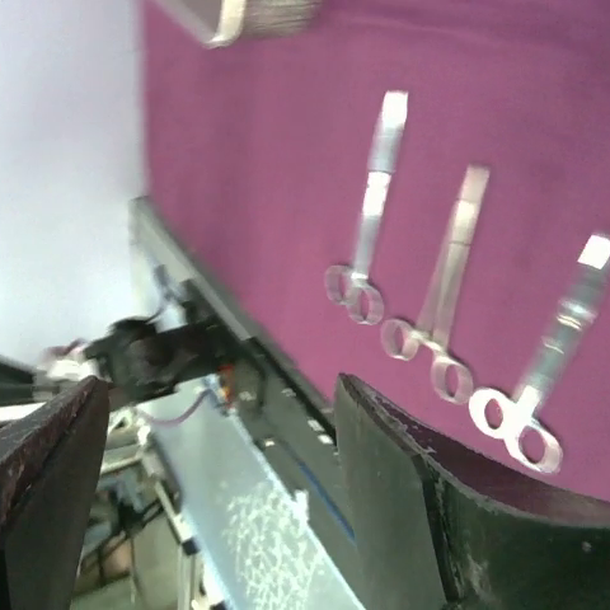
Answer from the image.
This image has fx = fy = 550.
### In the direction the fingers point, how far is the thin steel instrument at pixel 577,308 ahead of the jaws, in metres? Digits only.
0.081

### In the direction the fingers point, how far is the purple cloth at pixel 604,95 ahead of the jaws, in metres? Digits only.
0.127

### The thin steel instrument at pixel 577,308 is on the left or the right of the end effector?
right

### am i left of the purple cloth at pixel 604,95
yes

